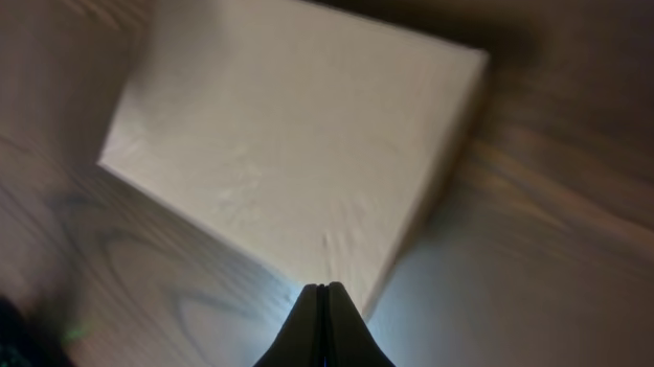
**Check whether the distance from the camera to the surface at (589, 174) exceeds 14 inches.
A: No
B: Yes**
A

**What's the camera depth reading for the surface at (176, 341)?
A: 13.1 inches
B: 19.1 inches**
A

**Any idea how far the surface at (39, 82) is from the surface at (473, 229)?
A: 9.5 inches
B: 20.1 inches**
B

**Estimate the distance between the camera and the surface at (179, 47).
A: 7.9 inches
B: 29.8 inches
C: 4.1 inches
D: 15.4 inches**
A

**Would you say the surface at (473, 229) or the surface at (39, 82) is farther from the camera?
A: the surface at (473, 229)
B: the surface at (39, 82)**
B

